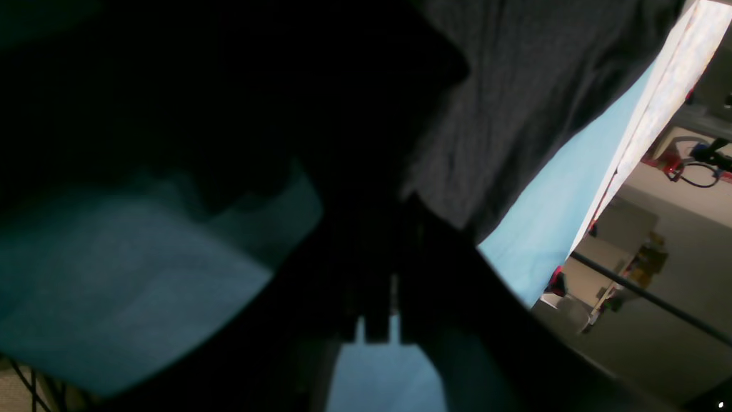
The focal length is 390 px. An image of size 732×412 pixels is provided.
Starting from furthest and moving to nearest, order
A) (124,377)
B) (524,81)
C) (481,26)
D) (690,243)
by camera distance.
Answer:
1. (690,243)
2. (524,81)
3. (481,26)
4. (124,377)

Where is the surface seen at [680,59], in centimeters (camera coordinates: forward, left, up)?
(73.4, -60.9, 28.4)

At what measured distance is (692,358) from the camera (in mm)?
3861

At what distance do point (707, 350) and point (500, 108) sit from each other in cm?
515.1

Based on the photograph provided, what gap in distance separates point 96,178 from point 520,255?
1.647 feet

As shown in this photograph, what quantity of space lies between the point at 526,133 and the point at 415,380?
0.290 metres

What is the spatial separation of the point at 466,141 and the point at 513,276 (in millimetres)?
390

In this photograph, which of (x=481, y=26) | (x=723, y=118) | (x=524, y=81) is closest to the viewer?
(x=481, y=26)

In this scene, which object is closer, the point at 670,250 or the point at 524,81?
the point at 524,81

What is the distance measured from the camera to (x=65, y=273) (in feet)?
0.352

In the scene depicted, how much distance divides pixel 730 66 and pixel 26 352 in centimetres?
211.1

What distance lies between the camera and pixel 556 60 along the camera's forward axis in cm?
26.5

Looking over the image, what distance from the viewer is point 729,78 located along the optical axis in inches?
56.90

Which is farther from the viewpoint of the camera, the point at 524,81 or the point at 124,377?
the point at 524,81

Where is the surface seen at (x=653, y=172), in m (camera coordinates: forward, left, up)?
(3.432, -2.628, 0.306)

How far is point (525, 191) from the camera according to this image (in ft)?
1.245

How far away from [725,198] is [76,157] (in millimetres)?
4383

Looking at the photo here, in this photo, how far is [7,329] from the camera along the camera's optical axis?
0.339 ft

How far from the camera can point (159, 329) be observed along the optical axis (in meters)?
0.137

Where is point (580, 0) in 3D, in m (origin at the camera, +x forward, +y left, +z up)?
(0.248, -0.137, 0.131)

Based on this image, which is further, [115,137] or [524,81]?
[524,81]

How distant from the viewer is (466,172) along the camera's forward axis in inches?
9.42

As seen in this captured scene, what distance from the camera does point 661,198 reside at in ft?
11.365
